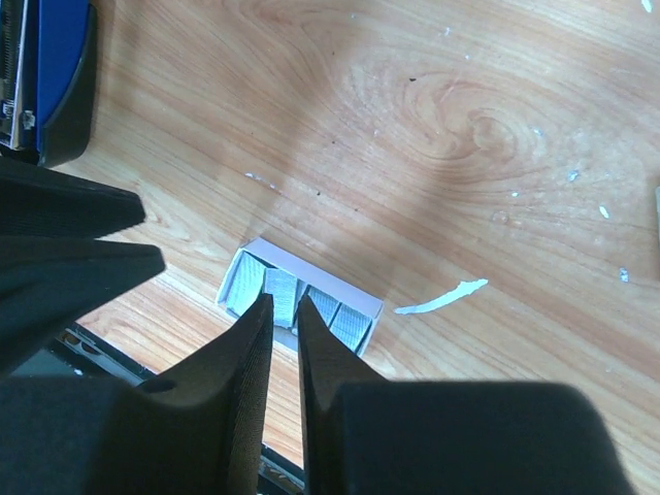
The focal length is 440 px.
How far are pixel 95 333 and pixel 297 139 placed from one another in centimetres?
15.1

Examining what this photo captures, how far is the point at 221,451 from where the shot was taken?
0.205ft

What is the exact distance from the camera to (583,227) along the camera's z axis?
13.8cm

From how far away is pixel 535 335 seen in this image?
15.4 centimetres

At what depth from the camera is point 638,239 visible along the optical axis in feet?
0.443

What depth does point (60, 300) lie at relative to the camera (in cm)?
11.0

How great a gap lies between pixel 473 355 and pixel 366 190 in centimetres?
7.1

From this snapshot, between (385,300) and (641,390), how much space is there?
0.284ft

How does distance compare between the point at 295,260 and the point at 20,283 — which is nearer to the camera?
the point at 20,283

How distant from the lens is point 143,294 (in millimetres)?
201

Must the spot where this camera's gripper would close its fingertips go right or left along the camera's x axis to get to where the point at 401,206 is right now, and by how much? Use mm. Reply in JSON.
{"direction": "right", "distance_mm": 39}

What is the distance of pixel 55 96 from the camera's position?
0.510ft

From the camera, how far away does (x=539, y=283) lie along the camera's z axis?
0.147m

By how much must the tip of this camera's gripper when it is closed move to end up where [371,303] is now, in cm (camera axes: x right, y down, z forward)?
(3.0, 0.2, 1.5)

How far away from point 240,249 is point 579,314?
11.8cm

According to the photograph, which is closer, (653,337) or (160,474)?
(160,474)

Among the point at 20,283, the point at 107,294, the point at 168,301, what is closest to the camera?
the point at 20,283

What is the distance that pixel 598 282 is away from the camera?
0.466 ft

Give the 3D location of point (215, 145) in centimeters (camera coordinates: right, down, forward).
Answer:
(-4.4, -3.8, 16.5)

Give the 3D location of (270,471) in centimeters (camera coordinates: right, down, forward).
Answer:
(-2.9, 11.0, 21.5)

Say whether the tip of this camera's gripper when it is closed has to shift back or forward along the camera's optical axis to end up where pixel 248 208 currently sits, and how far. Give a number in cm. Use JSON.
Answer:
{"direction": "forward", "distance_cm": 2.2}

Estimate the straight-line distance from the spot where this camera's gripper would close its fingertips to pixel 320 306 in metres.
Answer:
0.018

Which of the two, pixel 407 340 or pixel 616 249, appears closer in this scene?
pixel 616 249

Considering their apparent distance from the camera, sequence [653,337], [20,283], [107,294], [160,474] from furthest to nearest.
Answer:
[653,337], [107,294], [20,283], [160,474]

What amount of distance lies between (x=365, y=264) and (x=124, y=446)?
0.427 feet

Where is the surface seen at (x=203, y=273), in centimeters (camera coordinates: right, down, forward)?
(-5.4, 1.1, 18.7)

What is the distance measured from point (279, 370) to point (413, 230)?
0.086m
